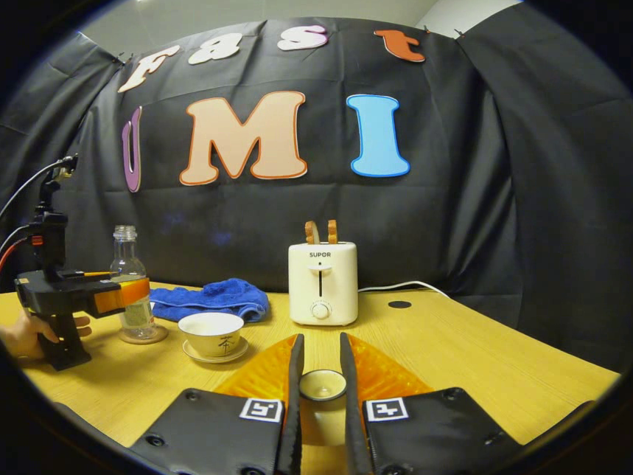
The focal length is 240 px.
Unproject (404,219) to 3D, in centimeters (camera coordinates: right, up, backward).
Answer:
(24.4, 5.6, -61.0)

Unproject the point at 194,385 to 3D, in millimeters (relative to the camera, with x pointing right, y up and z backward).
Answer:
(-148, -202, -200)

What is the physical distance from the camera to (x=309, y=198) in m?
0.63

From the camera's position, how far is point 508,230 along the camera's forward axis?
547 mm

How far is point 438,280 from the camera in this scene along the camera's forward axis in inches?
24.55

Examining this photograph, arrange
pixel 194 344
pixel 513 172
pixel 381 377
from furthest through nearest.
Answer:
pixel 513 172, pixel 194 344, pixel 381 377

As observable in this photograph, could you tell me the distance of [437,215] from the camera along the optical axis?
599mm

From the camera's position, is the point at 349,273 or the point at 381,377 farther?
the point at 349,273

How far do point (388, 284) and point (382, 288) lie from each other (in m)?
0.02

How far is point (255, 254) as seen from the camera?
0.66 metres

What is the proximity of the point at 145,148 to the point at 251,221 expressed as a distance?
1.659 ft

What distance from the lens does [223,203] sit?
24.81 inches

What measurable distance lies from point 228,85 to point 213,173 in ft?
1.22

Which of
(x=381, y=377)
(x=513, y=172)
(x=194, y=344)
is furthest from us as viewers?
(x=513, y=172)

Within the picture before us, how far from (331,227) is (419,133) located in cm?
44.0

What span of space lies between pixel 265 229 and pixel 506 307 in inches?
31.51

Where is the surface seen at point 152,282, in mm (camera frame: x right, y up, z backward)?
(-595, -185, -686)

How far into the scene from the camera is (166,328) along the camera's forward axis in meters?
0.35

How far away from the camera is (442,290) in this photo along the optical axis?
62.5 cm

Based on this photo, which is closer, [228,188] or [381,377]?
[381,377]

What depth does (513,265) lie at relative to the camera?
1.763 feet

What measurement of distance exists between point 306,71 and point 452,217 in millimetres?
709

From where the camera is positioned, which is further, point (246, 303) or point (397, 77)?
point (397, 77)
